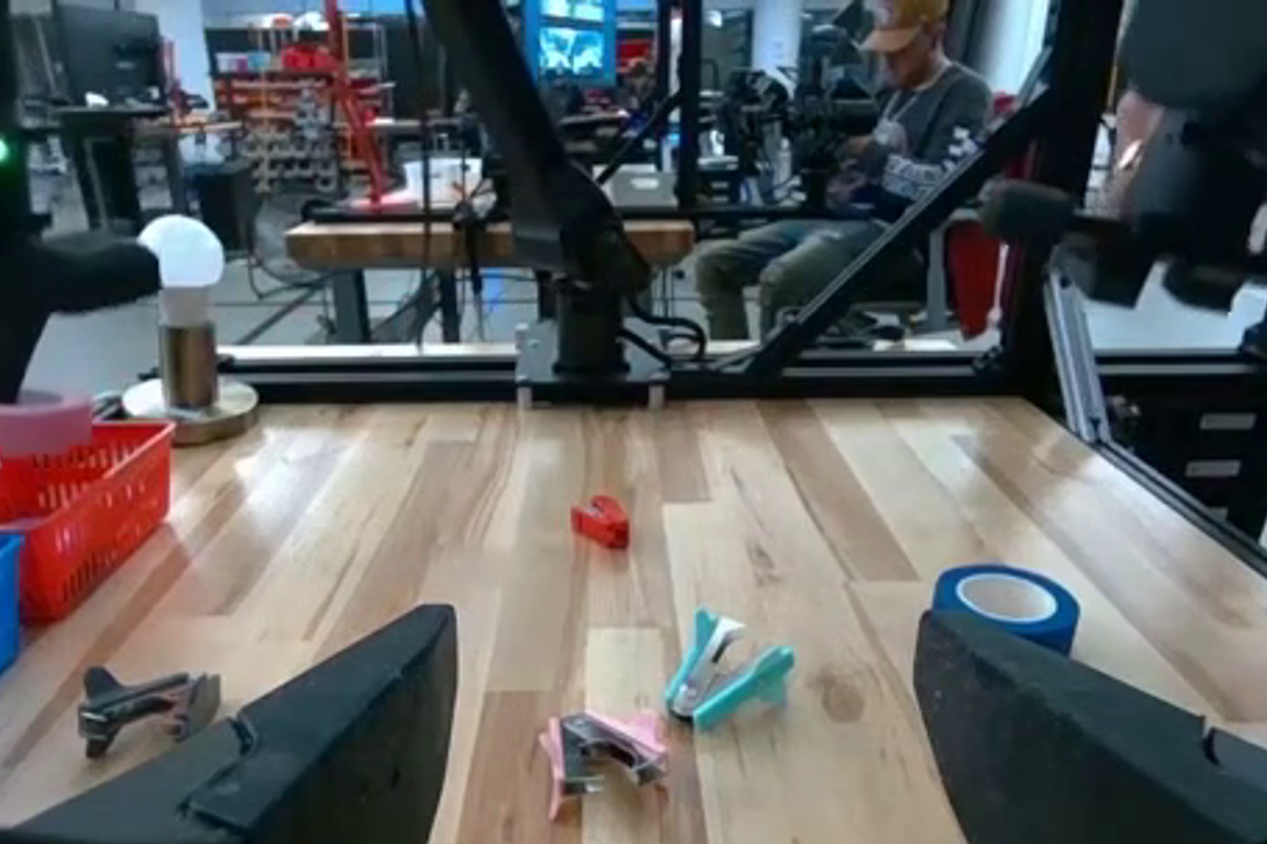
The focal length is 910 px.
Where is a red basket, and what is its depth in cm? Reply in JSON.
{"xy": [82, 499], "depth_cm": 45.6}
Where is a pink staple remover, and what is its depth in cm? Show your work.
Position in the image: (583, 739)
Opposite edges: (551, 768), (667, 750)
Size in pixels = √((667 − 551)² + (768 − 750)²) = 117 px
Actual size ≈ 4.4 cm
Distance = focal length × actual size / size in pixels = 910 × 4.4 / 117 = 34.2 cm
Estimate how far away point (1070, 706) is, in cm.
7.9
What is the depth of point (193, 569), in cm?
49.8
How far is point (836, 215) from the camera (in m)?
1.871
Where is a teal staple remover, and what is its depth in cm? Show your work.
Position in the image: (711, 683)
Opposite edges: (684, 661), (785, 702)
Size in pixels = √((785 − 684)² + (702 − 661)²) = 109 px
Actual size ≈ 4.7 cm
Distance = focal length × actual size / size in pixels = 910 × 4.7 / 109 = 39.2 cm
